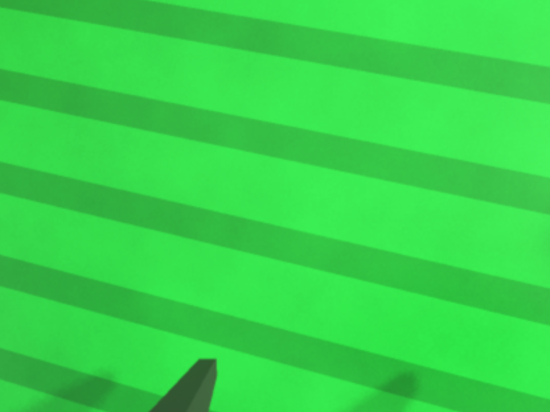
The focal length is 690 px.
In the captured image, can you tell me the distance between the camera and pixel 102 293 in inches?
9.60

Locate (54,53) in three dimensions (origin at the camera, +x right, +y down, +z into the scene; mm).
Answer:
(-77, -54, 251)

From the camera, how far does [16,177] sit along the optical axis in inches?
10.01

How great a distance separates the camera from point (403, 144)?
21.5cm

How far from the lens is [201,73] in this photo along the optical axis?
0.772 feet

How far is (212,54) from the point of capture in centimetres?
23.4

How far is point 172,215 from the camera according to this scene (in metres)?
0.237

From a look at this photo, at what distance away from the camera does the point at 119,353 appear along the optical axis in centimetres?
24.2

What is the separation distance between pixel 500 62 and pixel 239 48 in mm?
84

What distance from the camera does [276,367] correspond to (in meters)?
0.226

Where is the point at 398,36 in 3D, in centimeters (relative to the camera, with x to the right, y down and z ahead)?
(3.9, -5.4, 21.7)

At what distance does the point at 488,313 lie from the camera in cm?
20.7

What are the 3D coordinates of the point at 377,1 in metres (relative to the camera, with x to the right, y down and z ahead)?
(0.033, -0.065, 0.219)
